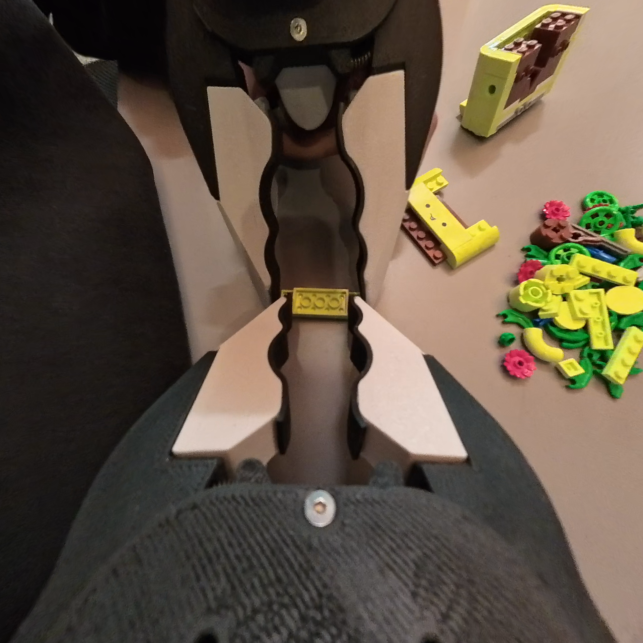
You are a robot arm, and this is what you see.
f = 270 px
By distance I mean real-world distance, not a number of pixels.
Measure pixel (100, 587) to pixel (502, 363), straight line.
It's about 16.9 centimeters.
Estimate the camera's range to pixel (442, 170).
It's about 18.4 centimeters away.
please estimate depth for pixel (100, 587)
Roughly 4.1 centimeters from the viewpoint.
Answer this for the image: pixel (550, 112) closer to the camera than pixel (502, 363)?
No.
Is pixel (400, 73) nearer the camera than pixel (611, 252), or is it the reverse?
The nearer one is pixel (400, 73).
